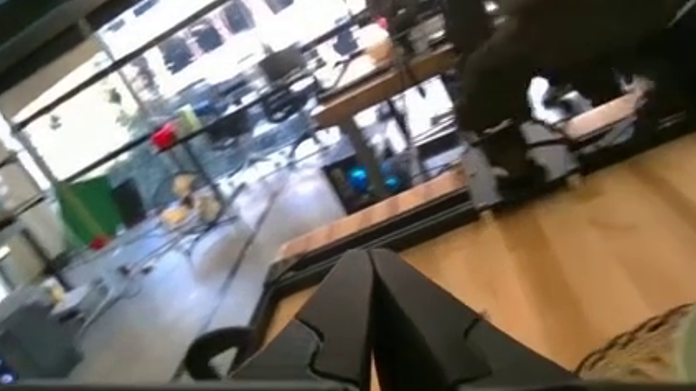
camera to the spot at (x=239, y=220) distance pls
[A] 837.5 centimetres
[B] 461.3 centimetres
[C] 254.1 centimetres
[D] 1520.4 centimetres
[B] 461.3 centimetres
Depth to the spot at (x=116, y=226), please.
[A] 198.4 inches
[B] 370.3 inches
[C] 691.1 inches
[A] 198.4 inches
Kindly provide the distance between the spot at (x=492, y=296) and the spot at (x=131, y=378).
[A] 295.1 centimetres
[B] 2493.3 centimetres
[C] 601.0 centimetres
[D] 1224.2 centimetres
[A] 295.1 centimetres
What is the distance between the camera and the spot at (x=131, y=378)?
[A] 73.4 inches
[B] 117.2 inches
[B] 117.2 inches
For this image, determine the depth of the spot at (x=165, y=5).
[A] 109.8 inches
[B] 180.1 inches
[B] 180.1 inches
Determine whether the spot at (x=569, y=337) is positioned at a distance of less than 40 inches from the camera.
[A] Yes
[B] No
[A] Yes
